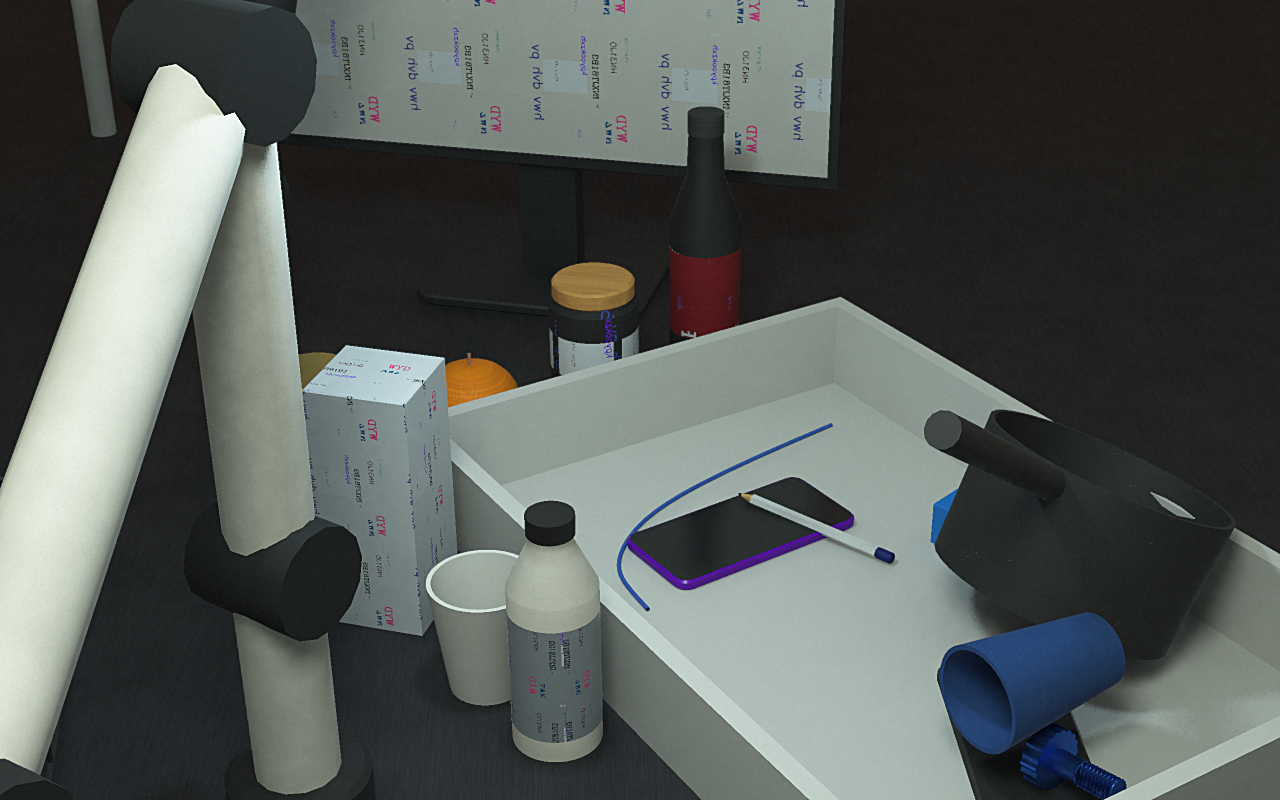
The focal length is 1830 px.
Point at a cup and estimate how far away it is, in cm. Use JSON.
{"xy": [1030, 677], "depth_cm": 103.9}
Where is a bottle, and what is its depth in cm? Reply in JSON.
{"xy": [554, 640], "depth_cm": 108.3}
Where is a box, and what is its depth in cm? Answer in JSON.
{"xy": [385, 476], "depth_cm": 119.0}
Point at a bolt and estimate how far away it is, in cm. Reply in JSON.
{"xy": [1063, 764], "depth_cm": 106.2}
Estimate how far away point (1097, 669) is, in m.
1.068
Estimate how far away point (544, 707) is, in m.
1.107
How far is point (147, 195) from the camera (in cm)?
80.4
